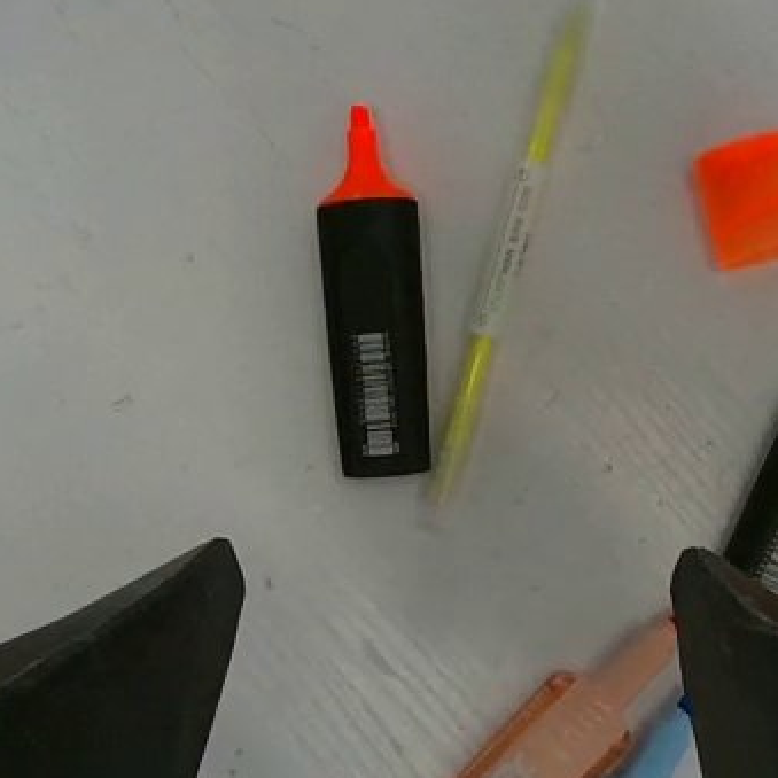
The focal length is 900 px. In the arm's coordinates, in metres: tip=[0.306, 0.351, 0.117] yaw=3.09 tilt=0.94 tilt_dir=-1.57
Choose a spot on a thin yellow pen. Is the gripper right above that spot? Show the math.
Thin yellow pen: pixel (512, 249)
Where the gripper would land: (497, 546)
Gap right in the picture ≈ 0.005 m
Gap up in the picture ≈ 0.081 m
Picture right, in the arm's axes = (cos(yaw), sin(yaw)) = (cos(3.09), sin(3.09)) = (-0.999, 0.052)
Picture up, in the arm's axes = (-sin(yaw), cos(yaw)) = (-0.052, -0.999)
Move = gap right × picture right + gap up × picture up = 0.005 × (-0.999, 0.052) + 0.081 × (-0.052, -0.999) = (-0.009, -0.081) m
New position = tip + move = (0.306, 0.351) + (-0.009, -0.081) = (0.297, 0.270) m
Length of the move = √((-0.009)² + (-0.081)²) = 0.081 m
Lined up (within 0.02 m)? 0.081 ≥ 0.02, so no
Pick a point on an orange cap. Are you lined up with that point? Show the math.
Orange cap: pixel (760, 200)
Where the gripper would land: (497, 546)
Gap right in the picture ≈ 0.069 m
Gap up in the picture ≈ 0.090 m
Picture right, in the arm's axes = (cos(yaw), sin(yaw)) = (cos(3.09), sin(3.09)) = (-0.999, 0.052)
Picture up, in the arm's axes = (-sin(yaw), cos(yaw)) = (-0.052, -0.999)
Move = gap right × picture right + gap up × picture up = 0.069 × (-0.999, 0.052) + 0.090 × (-0.052, -0.999) = (-0.074, -0.086) m
New position = tip + move = (0.306, 0.351) + (-0.074, -0.086) = (0.232, 0.265) m
Length of the move = √((-0.074)² + (-0.086)²) = 0.113 m
Lined up (within 0.02 m)? 0.113 ≥ 0.02, so no
